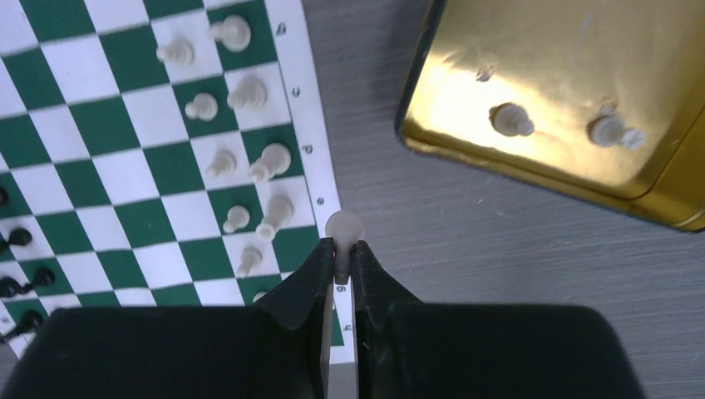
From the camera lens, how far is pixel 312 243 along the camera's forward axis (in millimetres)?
266

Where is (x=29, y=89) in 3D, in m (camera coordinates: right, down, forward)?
(-0.215, -0.077, 0.241)

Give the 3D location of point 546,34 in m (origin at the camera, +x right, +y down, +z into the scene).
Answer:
(0.112, -0.096, 0.201)

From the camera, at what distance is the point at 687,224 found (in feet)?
0.615

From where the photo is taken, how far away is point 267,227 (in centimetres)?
24.5

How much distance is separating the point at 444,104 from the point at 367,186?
7.2 cm

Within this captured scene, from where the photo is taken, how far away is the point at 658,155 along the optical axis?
219 mm

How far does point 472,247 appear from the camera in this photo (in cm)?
25.6

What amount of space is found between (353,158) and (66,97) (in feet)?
0.651

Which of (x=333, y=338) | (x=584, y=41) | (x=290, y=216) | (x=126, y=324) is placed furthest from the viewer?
(x=290, y=216)

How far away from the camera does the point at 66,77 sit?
235 millimetres

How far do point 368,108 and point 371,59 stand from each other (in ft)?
0.095

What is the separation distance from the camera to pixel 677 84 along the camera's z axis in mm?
204

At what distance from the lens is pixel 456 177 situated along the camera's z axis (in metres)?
0.239

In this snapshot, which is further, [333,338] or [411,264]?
[411,264]

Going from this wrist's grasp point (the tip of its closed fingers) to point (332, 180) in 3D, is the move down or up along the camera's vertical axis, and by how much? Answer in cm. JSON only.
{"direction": "up", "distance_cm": 3.4}

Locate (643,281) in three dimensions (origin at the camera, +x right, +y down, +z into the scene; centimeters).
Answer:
(21.2, 5.6, 25.5)

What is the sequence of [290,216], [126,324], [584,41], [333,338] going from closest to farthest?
[126,324], [333,338], [584,41], [290,216]

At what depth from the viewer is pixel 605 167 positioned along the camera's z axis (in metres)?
0.225

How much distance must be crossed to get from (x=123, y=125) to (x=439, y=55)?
0.699 feet

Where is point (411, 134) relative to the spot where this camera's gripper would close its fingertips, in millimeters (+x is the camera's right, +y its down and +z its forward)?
(43, -62, 79)

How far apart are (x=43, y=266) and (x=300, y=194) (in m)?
0.232

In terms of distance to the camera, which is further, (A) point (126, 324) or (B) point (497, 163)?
(B) point (497, 163)

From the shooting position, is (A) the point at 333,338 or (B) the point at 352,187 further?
(B) the point at 352,187

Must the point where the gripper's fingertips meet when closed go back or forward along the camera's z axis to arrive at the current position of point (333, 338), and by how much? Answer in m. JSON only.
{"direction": "back", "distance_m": 0.058}

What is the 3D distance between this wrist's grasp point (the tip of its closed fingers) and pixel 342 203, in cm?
10.5

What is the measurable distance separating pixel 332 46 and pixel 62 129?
0.198 meters
